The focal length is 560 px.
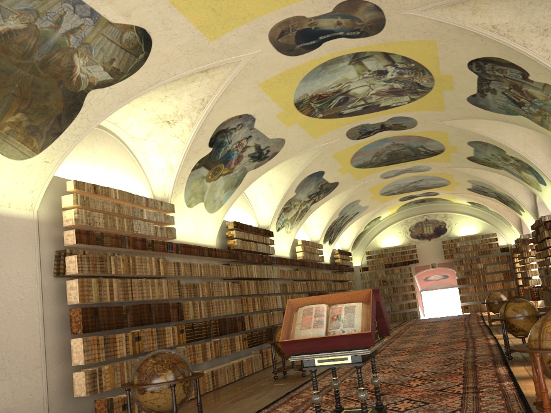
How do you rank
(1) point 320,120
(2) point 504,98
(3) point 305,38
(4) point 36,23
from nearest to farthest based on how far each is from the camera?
(4) point 36,23
(3) point 305,38
(2) point 504,98
(1) point 320,120

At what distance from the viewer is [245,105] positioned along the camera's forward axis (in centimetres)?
1416

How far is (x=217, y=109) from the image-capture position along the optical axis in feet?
44.7

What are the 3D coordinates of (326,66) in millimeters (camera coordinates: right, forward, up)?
(1229, 13596, 3406)

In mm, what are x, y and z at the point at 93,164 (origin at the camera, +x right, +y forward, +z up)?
(-4093, 12631, 952)

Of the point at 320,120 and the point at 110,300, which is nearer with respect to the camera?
the point at 110,300

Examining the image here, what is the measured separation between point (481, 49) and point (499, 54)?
0.41 m

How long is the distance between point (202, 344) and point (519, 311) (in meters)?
7.94

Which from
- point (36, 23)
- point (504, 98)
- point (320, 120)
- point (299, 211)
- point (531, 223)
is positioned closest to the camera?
point (36, 23)

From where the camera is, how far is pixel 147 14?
9.62 m

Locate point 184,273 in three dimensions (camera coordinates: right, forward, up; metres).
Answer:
(-2.36, 14.37, -1.74)

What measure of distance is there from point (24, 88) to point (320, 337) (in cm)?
628

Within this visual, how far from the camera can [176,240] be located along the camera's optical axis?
50.8ft

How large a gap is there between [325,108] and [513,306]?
746cm

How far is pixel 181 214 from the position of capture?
15.5m

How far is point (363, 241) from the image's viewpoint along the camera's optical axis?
38.5 meters

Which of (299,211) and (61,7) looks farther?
(299,211)

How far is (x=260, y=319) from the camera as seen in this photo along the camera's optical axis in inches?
745

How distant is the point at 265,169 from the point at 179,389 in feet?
35.8

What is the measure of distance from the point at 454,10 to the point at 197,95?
5829 mm

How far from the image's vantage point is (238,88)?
13292 millimetres

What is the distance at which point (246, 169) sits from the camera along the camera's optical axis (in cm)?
1747

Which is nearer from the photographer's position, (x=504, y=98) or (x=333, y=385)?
(x=333, y=385)
